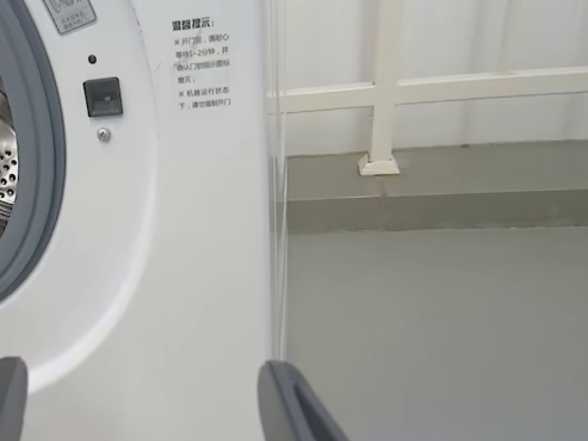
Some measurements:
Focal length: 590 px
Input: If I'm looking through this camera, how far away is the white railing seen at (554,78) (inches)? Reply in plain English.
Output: It's 44.4 inches away.
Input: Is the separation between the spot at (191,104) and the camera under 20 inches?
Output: yes
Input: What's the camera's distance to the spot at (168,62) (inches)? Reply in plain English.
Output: Looks like 12.2 inches.
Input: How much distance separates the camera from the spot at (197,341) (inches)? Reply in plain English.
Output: Depth: 15.4 inches.
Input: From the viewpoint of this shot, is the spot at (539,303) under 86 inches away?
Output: yes
